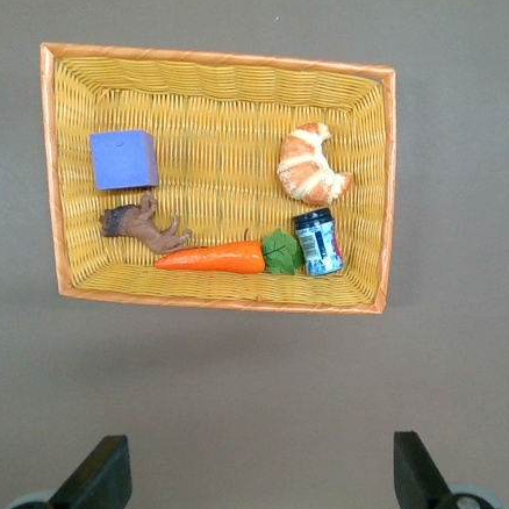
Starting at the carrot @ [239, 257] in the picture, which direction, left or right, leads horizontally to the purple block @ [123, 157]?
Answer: left
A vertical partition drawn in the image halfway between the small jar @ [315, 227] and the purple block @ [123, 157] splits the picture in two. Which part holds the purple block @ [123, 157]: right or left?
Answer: left
